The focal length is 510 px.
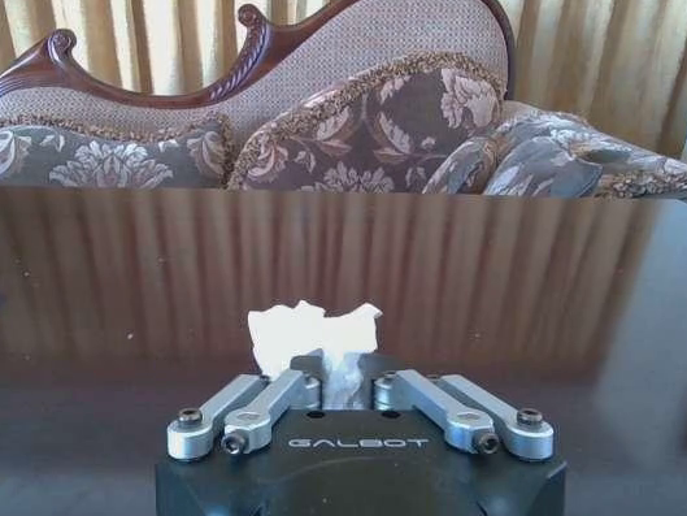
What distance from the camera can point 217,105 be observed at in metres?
1.530

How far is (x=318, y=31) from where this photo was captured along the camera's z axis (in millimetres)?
1491

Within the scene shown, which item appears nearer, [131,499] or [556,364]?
[131,499]

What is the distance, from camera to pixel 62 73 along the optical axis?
4.854 ft

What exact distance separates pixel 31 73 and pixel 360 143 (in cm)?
102.6

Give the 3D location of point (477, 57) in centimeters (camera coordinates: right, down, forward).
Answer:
(38.5, -57.8, 147.2)

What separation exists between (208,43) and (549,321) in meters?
2.002

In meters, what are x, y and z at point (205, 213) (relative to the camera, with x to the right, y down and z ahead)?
(-0.111, -0.036, 0.403)

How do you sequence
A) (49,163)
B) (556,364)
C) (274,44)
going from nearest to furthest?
(556,364), (49,163), (274,44)

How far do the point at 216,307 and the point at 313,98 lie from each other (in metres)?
1.186

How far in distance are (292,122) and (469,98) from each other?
1.514 feet

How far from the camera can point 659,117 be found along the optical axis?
7.215 feet

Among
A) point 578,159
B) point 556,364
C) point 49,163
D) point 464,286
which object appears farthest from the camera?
point 49,163

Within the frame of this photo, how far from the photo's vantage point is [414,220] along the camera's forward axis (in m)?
0.415

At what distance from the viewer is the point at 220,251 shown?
345 millimetres

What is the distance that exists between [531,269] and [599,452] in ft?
0.518

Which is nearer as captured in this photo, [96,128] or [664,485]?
[664,485]

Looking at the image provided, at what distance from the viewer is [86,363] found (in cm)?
23.4

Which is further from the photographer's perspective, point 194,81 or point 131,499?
point 194,81

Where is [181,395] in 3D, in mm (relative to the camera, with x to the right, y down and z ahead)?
(-71, 60, 220)

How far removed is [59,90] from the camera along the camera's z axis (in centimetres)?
146.7

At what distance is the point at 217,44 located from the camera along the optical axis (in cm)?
196.8

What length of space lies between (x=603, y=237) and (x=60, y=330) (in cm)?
38.2
